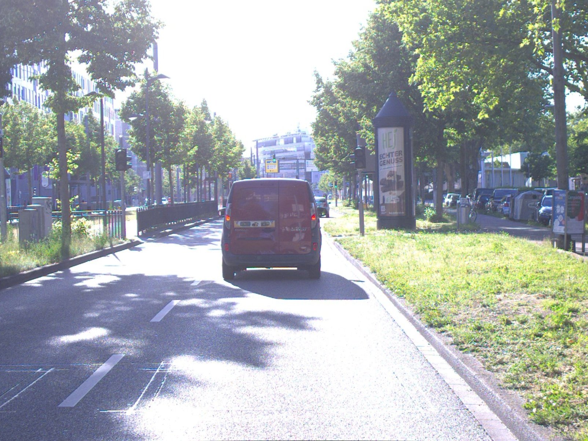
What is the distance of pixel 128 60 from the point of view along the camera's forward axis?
111 ft

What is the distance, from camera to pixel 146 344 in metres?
12.6

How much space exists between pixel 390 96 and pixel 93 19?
20.3m

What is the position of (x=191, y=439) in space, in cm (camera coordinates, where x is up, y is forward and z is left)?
(-135, 779, 63)

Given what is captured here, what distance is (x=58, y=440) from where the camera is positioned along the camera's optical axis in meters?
7.77

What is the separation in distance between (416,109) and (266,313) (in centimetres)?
3365

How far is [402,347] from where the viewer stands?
12.4 meters

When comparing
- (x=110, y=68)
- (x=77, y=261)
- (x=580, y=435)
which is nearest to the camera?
(x=580, y=435)

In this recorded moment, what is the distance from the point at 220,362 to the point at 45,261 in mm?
13385

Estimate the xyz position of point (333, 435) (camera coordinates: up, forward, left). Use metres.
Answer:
(-1.36, 8.00, -0.25)

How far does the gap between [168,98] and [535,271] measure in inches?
1447

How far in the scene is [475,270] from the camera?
2045cm

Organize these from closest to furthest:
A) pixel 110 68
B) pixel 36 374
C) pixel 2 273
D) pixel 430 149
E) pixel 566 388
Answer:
pixel 566 388
pixel 36 374
pixel 2 273
pixel 110 68
pixel 430 149

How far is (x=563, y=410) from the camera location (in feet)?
25.8

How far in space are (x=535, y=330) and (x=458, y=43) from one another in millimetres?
21023

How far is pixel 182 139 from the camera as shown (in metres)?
54.8

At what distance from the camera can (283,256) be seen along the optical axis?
69.2 ft

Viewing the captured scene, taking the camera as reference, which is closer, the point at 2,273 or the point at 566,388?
the point at 566,388

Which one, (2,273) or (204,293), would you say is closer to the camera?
(204,293)

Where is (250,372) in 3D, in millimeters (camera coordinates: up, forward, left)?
(-1277, 10690, 365)

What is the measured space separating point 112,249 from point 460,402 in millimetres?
23127

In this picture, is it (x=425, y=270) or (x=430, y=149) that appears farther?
(x=430, y=149)

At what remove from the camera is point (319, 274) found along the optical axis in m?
23.6
